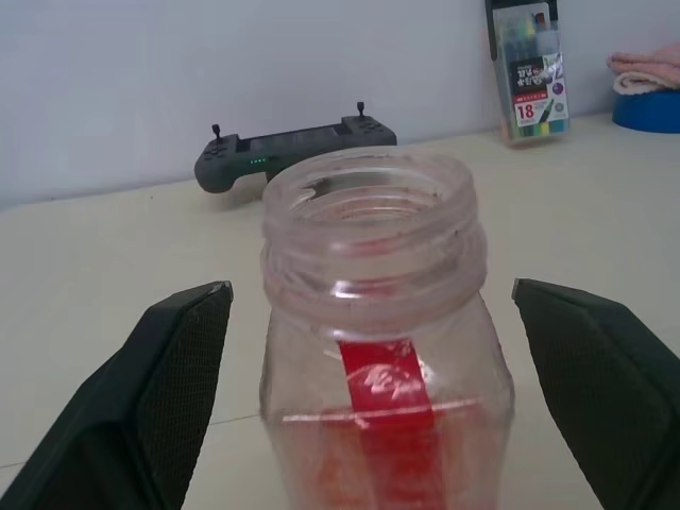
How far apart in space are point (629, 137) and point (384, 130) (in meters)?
0.30

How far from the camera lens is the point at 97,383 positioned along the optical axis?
61 millimetres

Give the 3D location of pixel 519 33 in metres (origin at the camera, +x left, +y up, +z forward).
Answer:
(-0.204, 0.256, 0.472)

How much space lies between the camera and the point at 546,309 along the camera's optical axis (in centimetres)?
8.7

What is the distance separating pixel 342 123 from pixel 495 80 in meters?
0.21

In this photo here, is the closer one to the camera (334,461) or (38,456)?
(38,456)

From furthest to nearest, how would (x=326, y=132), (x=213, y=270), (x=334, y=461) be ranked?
(x=326, y=132)
(x=213, y=270)
(x=334, y=461)

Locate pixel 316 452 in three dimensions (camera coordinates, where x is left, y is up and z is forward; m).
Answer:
(0.007, -0.053, 0.112)

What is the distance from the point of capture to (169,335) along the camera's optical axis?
69mm

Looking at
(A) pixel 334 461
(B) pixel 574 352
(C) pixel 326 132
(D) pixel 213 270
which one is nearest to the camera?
(B) pixel 574 352

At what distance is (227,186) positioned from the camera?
0.42 meters

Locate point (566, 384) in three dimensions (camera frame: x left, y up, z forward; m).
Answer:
(-0.043, -0.024, 0.079)

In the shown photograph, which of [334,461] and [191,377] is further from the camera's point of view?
[334,461]

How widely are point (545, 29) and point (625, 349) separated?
1.733 feet

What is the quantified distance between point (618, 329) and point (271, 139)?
17.30 inches

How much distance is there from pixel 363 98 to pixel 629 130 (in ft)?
1.08

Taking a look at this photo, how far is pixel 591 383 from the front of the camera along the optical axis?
0.07 meters

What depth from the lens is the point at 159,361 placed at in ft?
0.21

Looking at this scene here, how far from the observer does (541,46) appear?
47.2cm

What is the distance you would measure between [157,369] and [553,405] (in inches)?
2.99

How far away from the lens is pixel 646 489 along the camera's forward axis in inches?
2.40

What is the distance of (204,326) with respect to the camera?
8.3cm

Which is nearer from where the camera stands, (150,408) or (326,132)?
(150,408)
